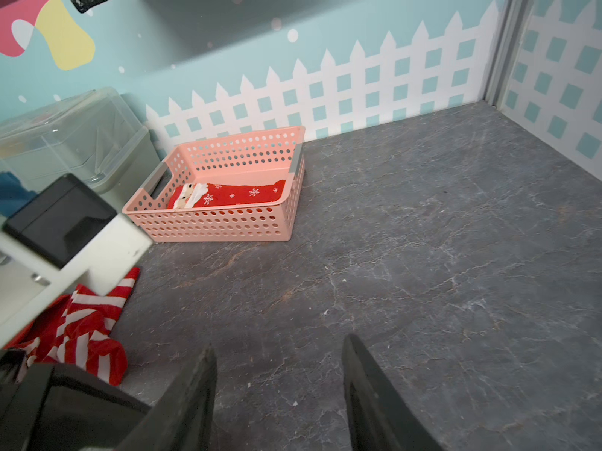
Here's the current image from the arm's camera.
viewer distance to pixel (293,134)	19.5 in
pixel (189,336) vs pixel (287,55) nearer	pixel (189,336)
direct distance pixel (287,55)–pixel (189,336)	21.1 in
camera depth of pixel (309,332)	12.0 in
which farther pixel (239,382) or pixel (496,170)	pixel (496,170)
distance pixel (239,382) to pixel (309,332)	3.7 in
